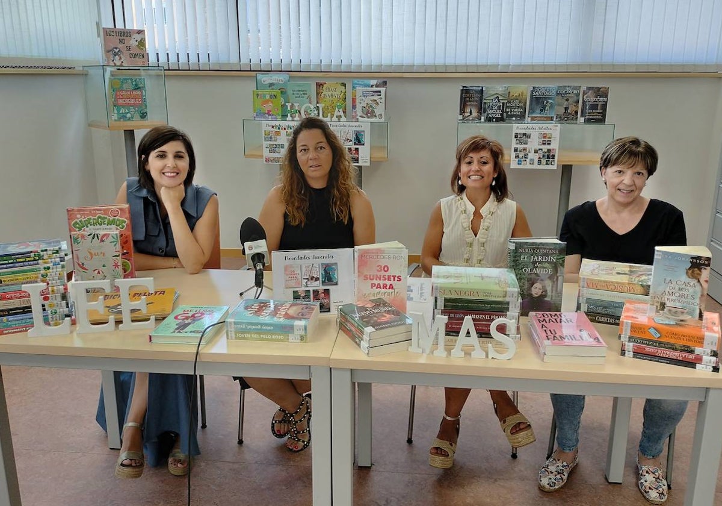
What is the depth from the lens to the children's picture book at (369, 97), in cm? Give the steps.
Opposite edges: (369, 79), (369, 119)
Physical size across the line of sight: about 29.1 cm
Size in the image = 119 - 79 = 40 px
Focal length: about 620 px
Depth = focal length * physical size / size in the image = 620 * 29.1 / 40 = 451.1 cm
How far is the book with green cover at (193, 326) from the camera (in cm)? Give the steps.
Opposite edges: (150, 340), (228, 307)
Physical size across the line of sight: about 24.3 cm
Size in the image = sqrt((228 - 150)^2 + (340 - 307)^2) = 85 px
Depth = focal length * physical size / size in the image = 620 * 24.3 / 85 = 177.2 cm
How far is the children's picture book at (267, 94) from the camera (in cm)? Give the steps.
Opposite edges: (271, 73), (271, 118)
Physical size across the line of sight: about 32.3 cm
Size in the image = 118 - 73 = 45 px
Depth = focal length * physical size / size in the image = 620 * 32.3 / 45 = 445.0 cm
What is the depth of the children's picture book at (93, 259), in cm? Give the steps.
Opposite edges: (72, 256), (122, 256)
Physical size across the line of sight: about 15.9 cm
Size in the image = 122 - 72 = 50 px
Depth = focal length * physical size / size in the image = 620 * 15.9 / 50 = 197.2 cm
